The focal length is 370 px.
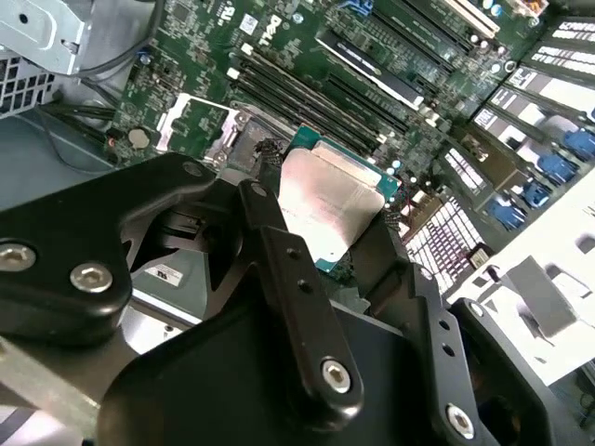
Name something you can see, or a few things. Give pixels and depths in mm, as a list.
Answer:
- cpu (325,199): 143 mm

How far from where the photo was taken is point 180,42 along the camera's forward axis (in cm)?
32.1

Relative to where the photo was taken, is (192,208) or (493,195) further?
(493,195)

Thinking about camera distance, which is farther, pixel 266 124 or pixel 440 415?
pixel 266 124

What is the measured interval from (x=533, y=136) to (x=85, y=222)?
282 mm

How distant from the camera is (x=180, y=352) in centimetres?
6.1

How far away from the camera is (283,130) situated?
1.159ft

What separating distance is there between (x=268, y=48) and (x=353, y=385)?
314mm

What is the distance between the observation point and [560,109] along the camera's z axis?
243 millimetres

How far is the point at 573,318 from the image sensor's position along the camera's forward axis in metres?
0.29

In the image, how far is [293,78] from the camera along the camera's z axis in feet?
1.08

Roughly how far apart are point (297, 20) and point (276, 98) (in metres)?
0.07

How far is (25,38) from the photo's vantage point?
0.819ft

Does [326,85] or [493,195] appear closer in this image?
[493,195]

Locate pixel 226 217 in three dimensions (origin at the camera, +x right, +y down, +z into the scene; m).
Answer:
(-0.020, -0.001, 0.105)

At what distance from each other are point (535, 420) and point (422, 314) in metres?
0.03

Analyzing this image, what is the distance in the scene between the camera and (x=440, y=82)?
1.061 ft

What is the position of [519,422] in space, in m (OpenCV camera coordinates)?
(0.051, 0.046, 0.083)
